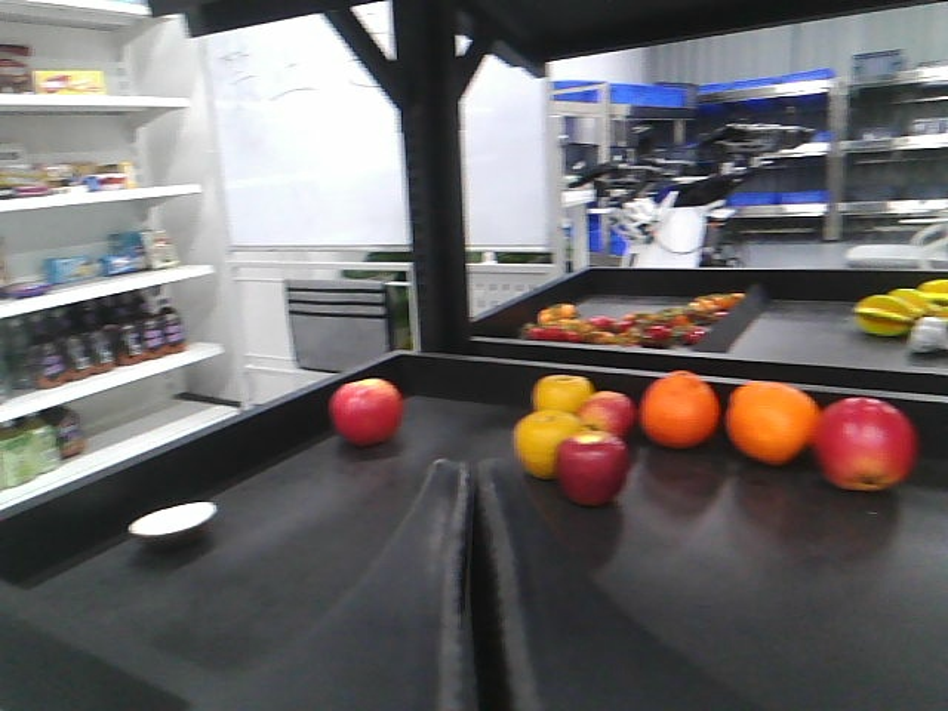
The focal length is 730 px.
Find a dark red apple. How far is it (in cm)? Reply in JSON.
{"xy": [591, 467], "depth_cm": 76.5}
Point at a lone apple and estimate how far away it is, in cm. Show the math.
Location: (368, 409)
Endpoints: (332, 420), (403, 404)
Span in the image = sqrt((403 - 332)^2 + (420 - 404)^2) = 73 px
Real span ≈ 9.7 cm
Distance from the camera = focal length * real span / span in the image = 730 * 9.7 / 73 = 97.0 cm
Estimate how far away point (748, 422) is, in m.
0.845
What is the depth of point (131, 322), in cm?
270.7
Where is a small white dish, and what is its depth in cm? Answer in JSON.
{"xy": [171, 522], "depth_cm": 76.1}
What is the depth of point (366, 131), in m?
2.085
